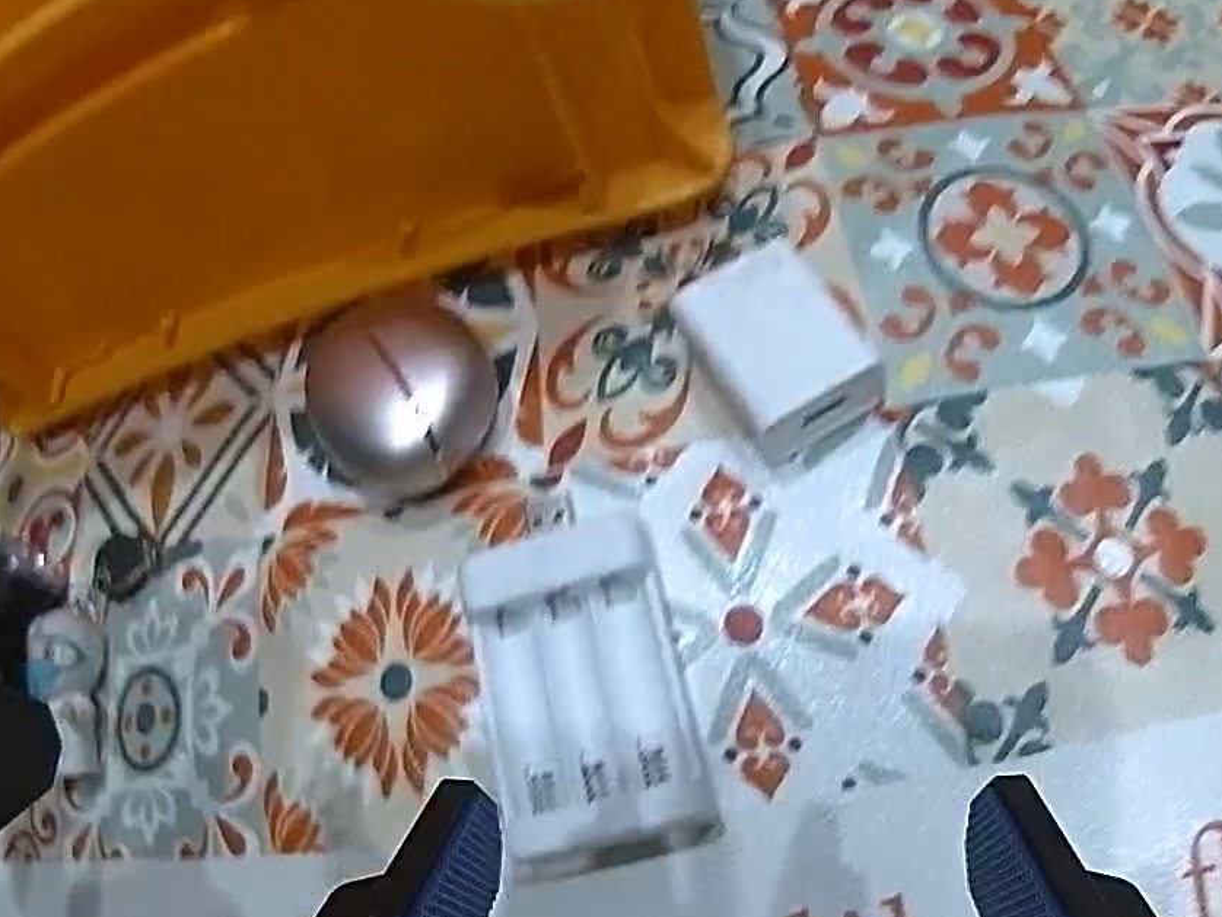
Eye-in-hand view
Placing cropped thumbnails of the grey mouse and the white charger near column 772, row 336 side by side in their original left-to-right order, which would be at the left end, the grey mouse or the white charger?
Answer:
The grey mouse.
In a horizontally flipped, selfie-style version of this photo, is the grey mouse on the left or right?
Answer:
Right.
